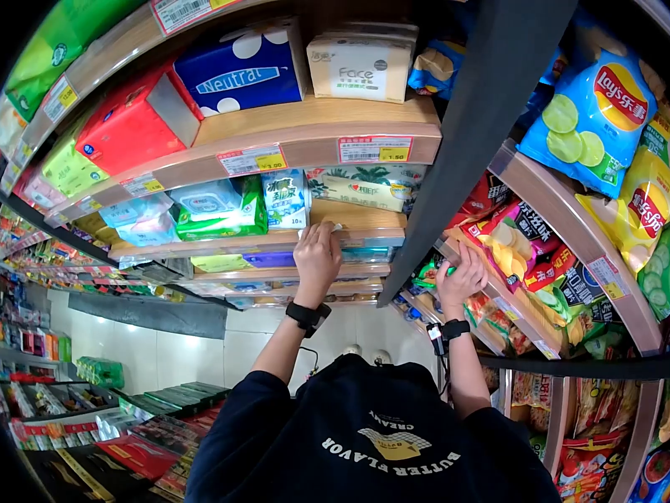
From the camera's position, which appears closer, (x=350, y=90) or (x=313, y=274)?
(x=350, y=90)

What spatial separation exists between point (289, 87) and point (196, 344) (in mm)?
1560

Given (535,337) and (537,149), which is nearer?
(537,149)

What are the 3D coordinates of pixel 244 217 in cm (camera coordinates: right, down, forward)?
(-15.7, -6.0, 42.9)

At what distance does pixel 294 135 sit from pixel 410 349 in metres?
1.291

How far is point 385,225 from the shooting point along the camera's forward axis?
462mm

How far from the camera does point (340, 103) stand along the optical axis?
248mm

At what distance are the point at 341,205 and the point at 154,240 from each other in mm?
410

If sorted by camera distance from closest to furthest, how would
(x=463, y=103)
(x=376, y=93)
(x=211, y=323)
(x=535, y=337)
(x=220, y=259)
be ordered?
1. (x=463, y=103)
2. (x=376, y=93)
3. (x=535, y=337)
4. (x=220, y=259)
5. (x=211, y=323)

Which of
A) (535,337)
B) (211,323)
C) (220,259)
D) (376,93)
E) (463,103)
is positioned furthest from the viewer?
(211,323)

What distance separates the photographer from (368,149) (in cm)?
23.2

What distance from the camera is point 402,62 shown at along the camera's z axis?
189mm

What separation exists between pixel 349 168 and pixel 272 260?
13.55 inches

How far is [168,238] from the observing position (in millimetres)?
453

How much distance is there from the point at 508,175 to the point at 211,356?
1.597m

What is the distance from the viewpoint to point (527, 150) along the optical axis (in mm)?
180

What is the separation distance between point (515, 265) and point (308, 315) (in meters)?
0.362

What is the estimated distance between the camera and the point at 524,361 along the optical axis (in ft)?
1.427

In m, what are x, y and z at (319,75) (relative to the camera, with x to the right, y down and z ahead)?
(-0.021, -0.184, 0.225)

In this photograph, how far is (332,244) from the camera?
0.425 metres

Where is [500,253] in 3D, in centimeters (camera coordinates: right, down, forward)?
(28.4, 0.2, 37.8)

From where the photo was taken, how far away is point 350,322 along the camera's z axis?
4.256 feet

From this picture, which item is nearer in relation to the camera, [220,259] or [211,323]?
[220,259]
